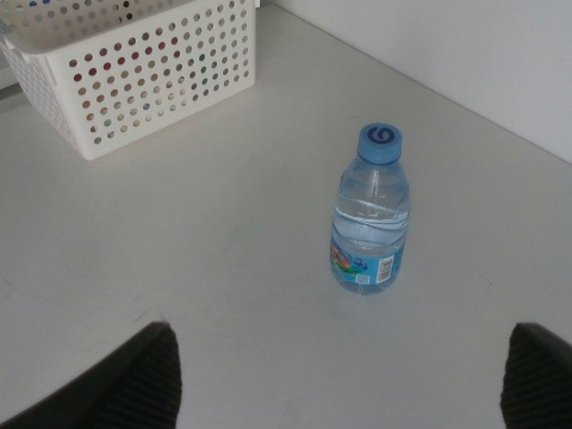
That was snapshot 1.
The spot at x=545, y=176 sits 23.2 inches from the camera.
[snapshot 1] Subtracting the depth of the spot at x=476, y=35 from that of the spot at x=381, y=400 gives -7.7 inches.
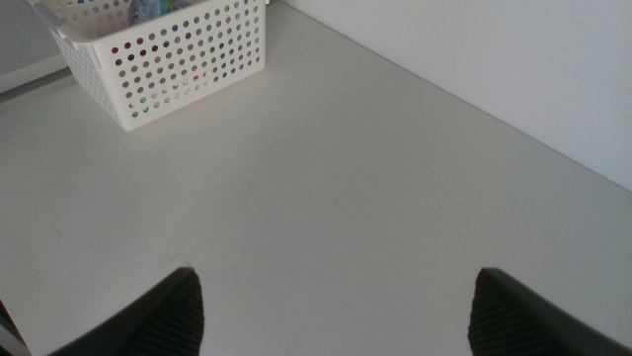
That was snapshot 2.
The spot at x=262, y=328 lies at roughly 16.7 inches from the camera.
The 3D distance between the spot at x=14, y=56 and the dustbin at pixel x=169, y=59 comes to 10.5 inches.
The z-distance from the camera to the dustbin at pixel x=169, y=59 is 22.1 inches.
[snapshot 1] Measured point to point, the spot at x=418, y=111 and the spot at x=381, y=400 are 15.4 inches apart.
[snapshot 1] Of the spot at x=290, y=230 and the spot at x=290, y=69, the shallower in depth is the spot at x=290, y=230.
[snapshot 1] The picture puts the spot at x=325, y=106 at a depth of 27.1 inches.
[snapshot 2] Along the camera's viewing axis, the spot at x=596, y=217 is 20.6 inches out.
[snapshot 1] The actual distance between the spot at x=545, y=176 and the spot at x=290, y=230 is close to 11.6 inches.
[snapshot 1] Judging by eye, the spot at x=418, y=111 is 26.7 inches from the camera.
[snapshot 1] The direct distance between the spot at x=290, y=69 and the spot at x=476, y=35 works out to 9.9 inches.
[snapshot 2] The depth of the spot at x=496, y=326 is 4.0 inches.
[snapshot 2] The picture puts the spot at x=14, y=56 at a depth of 25.4 inches.
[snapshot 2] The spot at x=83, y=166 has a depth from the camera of 22.1 inches.
